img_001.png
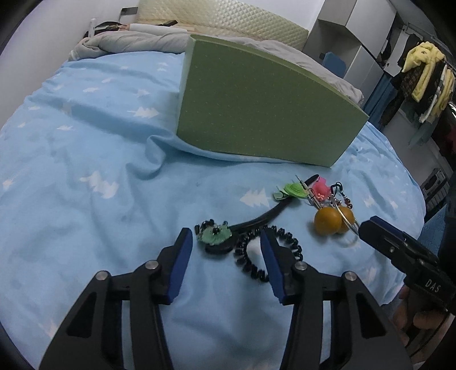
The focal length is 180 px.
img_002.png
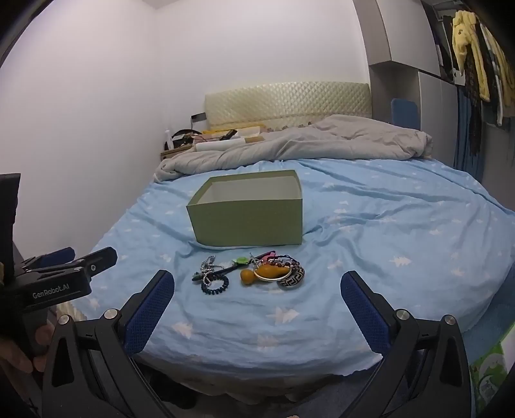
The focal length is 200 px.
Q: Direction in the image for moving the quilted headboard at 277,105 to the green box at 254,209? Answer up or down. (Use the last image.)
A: down
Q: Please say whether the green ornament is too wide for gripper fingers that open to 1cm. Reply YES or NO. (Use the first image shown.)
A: YES
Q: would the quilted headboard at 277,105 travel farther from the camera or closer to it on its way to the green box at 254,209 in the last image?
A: closer
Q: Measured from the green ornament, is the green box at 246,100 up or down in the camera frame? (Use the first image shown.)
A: up
